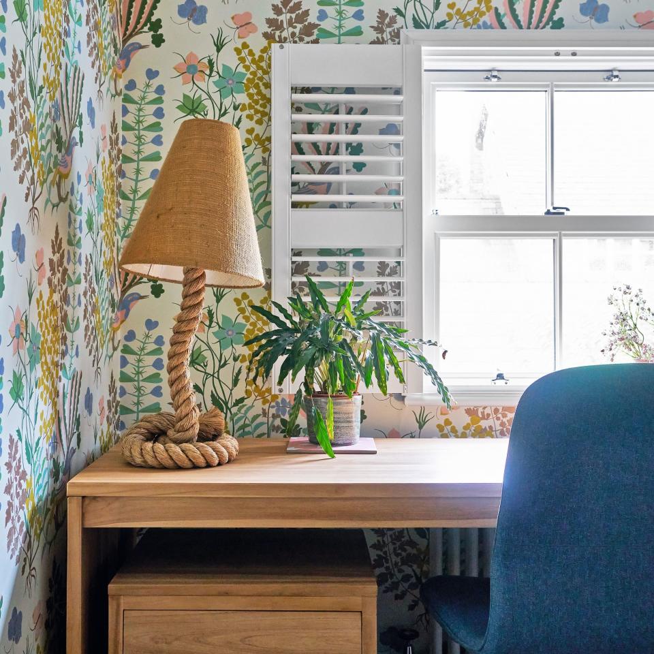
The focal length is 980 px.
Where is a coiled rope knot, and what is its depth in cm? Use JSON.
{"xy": [187, 417], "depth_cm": 171.8}
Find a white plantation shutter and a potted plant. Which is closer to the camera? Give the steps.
White plantation shutter: at (351, 177), depth ≈ 200.0 cm
Potted plant: at (335, 360), depth ≈ 177.4 cm
Depths: 177.4 < 200.0
Closer to the camera: potted plant
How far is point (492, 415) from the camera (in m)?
2.059
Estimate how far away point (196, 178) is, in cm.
166.0
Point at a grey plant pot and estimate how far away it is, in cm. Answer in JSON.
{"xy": [340, 417], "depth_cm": 183.6}
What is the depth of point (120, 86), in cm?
201.9
